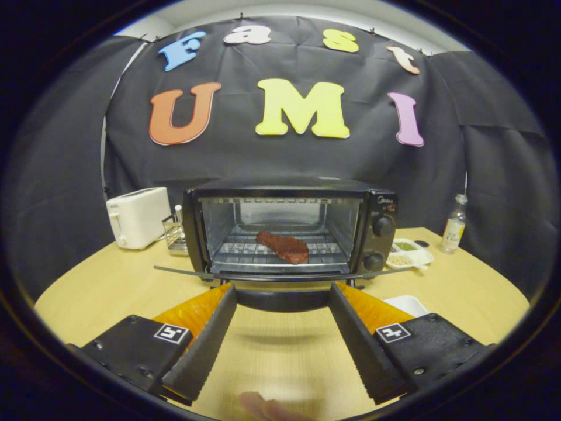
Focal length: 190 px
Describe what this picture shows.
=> A two-jawed gripper faces a black toaster oven with a reddish-brown piece of what looks like meat in it, on a table with a white toaster and a bottle, in front of a black curtain with colourful letters.
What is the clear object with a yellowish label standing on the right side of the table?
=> A bottle
Say which is nearer to the lens: the small divided dish located at (410,254) or the spot at pixel (242,116).
=> The small divided dish located at (410,254).
I'm wondering how far the toaster oven located at (287,231) is from the small divided dish located at (410,254). Report lengths in centimeters. Round it.
=> 34 cm.
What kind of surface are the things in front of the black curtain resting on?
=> They are resting on a light wood-coloured table.
Depth of the toaster oven located at (287,231) from the viewer? Report lengths in centimeters. Round it.
=> 50 cm.
Quick one: the spot at pixel (171,304) nearer the lens than the white toaster located at (138,216)? Reply YES or NO.
=> YES.
